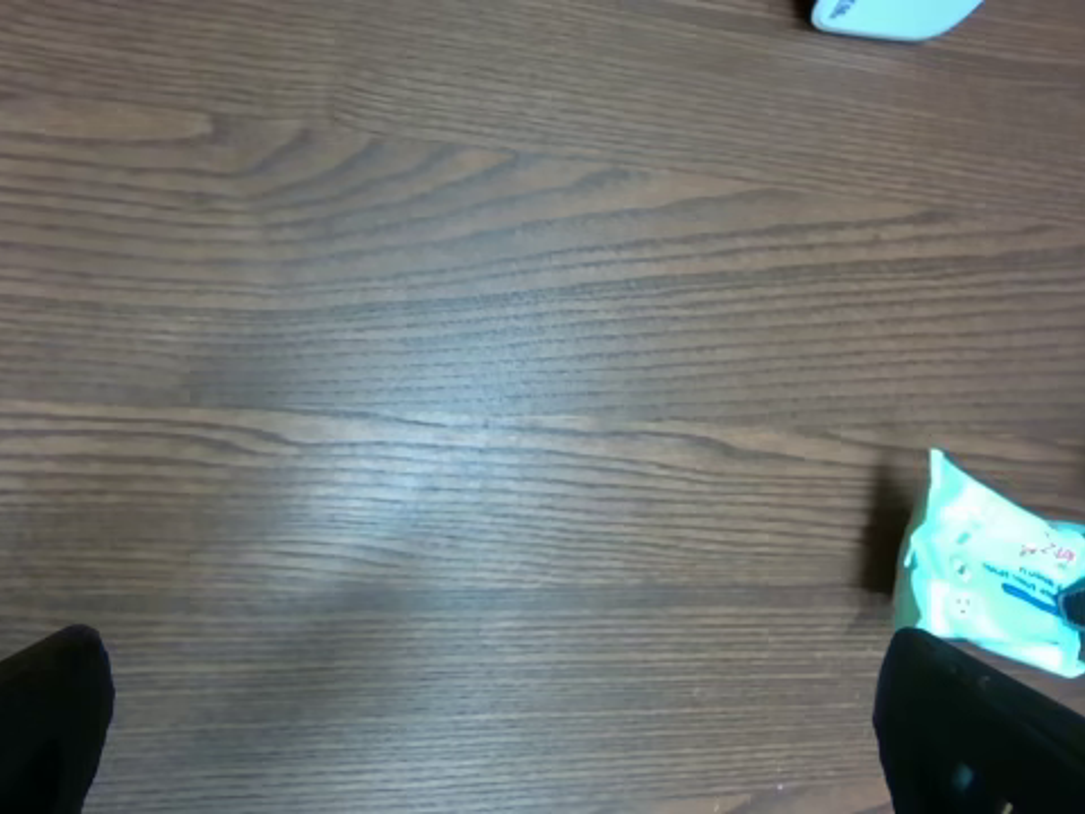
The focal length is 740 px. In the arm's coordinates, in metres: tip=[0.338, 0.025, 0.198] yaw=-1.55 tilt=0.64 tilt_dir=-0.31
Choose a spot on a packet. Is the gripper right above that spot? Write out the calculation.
Packet: pixel (993, 561)
Spot straight below the gripper: (356, 567)
Error right in the picture ~ 0.290 m
Error up in the picture ~ 0.002 m
Picture right, in the arm's axes = (cos(yaw), sin(yaw)) = (cos(-1.55), sin(-1.55)) = (0.021, -1.000)
Picture up, in the arm's axes = (-sin(yaw), cos(yaw)) = (1.000, 0.021)
Move = error right * picture right + error up * picture up = 0.290 * (0.021, -1.000) + 0.002 * (1.000, 0.021) = (0.008, -0.290) m
Goal = tip + move = (0.338, 0.025) + (0.008, -0.290) = (0.346, -0.265) m
Length of the move = sqrt(0.008**2 + (-0.290)**2) = 0.290 m
Lined up (within 0.02 m)? 0.290 >= 0.02, so no
